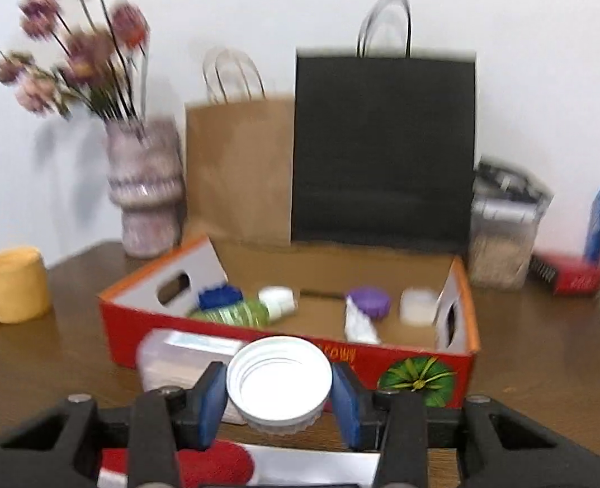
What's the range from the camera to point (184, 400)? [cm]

Estimated at 10 centimetres.

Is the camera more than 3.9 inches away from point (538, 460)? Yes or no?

no

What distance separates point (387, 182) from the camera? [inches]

It's roughly 22 inches from the lens.

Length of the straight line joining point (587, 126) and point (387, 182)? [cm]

Straight line: 38 centimetres.

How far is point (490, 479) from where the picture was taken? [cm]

Around 5 centimetres.

